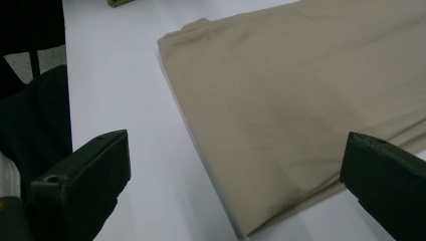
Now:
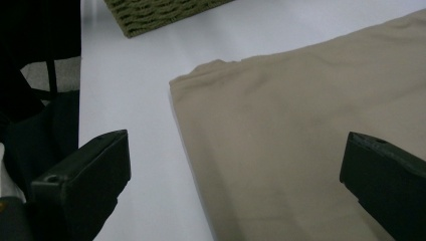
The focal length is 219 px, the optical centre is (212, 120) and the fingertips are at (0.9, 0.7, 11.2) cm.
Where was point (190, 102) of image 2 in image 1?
[179, 57]
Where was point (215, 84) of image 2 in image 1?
[202, 40]
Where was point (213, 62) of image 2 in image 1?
[199, 21]
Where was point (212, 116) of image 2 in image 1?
[201, 68]
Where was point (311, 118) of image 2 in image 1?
[293, 64]
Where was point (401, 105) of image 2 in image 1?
[373, 49]
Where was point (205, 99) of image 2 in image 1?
[193, 53]
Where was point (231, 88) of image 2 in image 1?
[217, 42]
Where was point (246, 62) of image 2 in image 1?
[231, 19]
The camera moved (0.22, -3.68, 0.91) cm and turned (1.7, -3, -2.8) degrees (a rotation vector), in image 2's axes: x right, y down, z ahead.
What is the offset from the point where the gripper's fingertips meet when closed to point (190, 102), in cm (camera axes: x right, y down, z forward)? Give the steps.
Same point in image 1: (179, 57)
Lens distortion: small
Without the rotation = (179, 57) rotated by (-1.7, 3, 2.8) degrees = (194, 63)
Shift in y = 63 - 102 = -39 px
Pixels from centre = 63 - 120 = -57 px
Depth = (focal length × move down - pixels from centre × move ahead) / shift = (219 × (-3.68) - (-57) × 0.91) / (-39) = (-805.92 - (-51.87)) / (-39) = -754.05 / (-39) = 19.3 cm
Right of the camera = (x - centre x) × depth / focal length = (190 - 212) × 19.3 / 219 = -1.9 cm
Down from the camera = (y - centre y) × depth / focal length = (102 - 120) × 19.3 / 219 = -1.6 cm
Offset = (right, down, depth) - fingertips = (-1.9, -1.6, 19.3) - (0.9, 0.7, 11.2) = (-2.8, -2.3, 8.1) cm
Between the fingers? no
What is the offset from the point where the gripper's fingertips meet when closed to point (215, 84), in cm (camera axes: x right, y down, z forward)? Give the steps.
Same point in image 1: (202, 40)
Lens distortion: small
Without the rotation = (202, 40) rotated by (-1.7, 3, 2.8) degrees = (217, 47)
Shift in y = 47 - 84 = -37 px
Pixels from centre = 47 - 120 = -73 px
Depth = (focal length × move down - pixels from centre × move ahead) / shift = (219 × (-3.68) - (-73) × 0.91) / (-37) = (-805.92 - (-66.43)) / (-37) = -739.49 / (-37) = 20.0 cm
Right of the camera = (x - centre x) × depth / focal length = (215 - 212) × 20.0 / 219 = 0.3 cm
Down from the camera = (y - centre y) × depth / focal length = (84 - 120) × 20.0 / 219 = -3.3 cm
Offset = (right, down, depth) - fingertips = (0.3, -3.3, 20.0) - (0.9, 0.7, 11.2) = (-0.6, -4.0, 8.8) cm
Between the fingers? no
